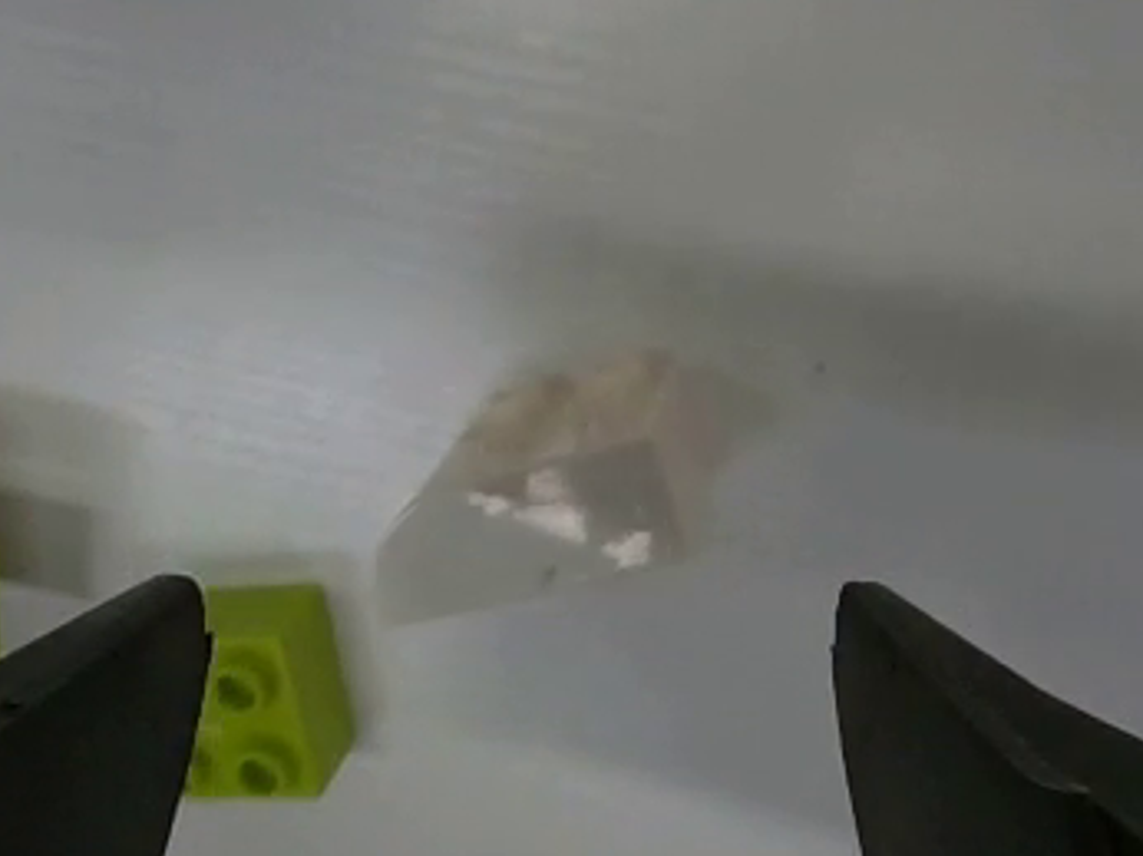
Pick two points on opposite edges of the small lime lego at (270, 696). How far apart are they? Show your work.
Real size ≈ 3.5 cm
Opposite edges: (270, 586), (270, 798)
Size in pixels = 798 - 586 = 212 px
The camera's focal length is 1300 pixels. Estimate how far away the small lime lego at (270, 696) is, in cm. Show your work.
Depth = focal length × real size / size in pixels = 1300 × 3.5 / 212 = 21.5 cm
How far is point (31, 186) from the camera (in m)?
0.21
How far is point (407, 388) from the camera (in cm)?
20.8
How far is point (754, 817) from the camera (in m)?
0.23
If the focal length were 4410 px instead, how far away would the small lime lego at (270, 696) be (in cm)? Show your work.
Depth = focal length × real size / size in pixels = 4410 × 3.5 / 212 = 72.8 cm
